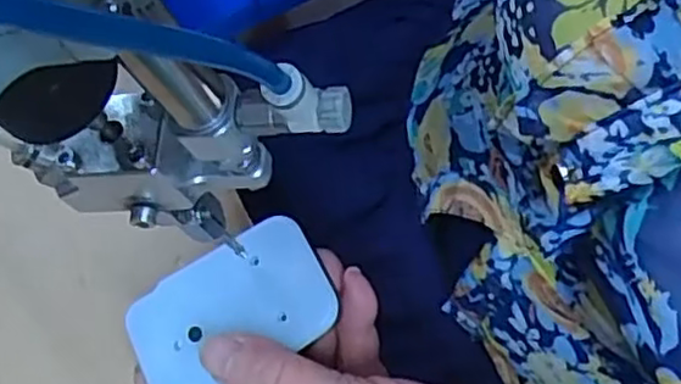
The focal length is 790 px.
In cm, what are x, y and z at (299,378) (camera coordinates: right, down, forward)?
(-1.2, 5.4, 23.4)

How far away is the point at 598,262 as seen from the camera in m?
0.281

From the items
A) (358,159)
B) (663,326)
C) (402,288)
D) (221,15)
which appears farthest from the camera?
(221,15)

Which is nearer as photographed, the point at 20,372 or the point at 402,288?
the point at 20,372

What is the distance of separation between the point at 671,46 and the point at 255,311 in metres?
0.150

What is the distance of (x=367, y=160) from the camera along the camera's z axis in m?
0.525

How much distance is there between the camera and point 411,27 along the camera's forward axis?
523 mm

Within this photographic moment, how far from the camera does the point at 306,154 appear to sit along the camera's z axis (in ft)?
1.854

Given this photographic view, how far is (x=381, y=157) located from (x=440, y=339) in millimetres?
125

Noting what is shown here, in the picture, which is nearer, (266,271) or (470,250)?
(266,271)

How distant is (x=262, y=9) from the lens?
0.649 m

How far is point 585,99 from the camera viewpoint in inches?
10.05

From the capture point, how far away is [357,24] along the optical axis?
22.79 inches

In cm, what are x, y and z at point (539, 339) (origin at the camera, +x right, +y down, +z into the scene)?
(8.7, 6.5, 36.3)

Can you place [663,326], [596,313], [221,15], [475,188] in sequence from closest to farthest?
[663,326] → [596,313] → [475,188] → [221,15]

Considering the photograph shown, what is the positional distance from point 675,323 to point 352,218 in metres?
0.288

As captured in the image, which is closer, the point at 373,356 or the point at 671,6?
the point at 671,6

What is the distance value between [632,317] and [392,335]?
0.248m

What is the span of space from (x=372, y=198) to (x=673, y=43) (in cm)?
29.0

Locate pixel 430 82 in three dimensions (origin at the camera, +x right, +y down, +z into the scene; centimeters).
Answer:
(4.9, -6.1, 43.8)

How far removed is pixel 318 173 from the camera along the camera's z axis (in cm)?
55.7

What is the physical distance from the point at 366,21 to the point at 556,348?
302mm

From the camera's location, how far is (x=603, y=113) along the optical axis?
254 millimetres
